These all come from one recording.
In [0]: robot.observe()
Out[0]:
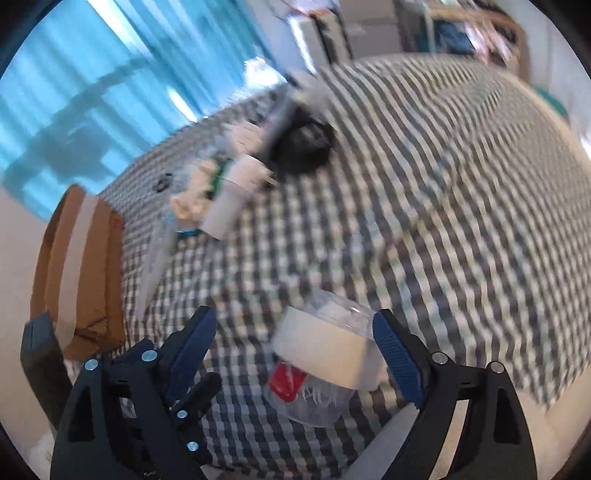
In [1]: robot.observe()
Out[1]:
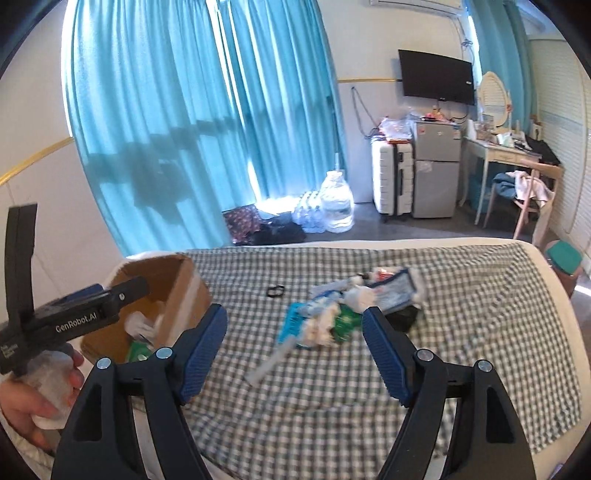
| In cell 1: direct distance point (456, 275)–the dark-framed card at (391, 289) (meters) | 0.168 |
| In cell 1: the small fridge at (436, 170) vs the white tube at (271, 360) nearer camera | white tube |
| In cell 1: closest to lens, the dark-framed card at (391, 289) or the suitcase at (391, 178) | dark-framed card |
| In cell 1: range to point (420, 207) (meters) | 1.607 |
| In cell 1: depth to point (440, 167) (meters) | 1.372 |
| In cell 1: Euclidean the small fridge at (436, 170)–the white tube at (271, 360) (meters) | 1.684 |
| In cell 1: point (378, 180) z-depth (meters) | 1.579 |
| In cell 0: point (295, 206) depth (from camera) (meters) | 0.231 |
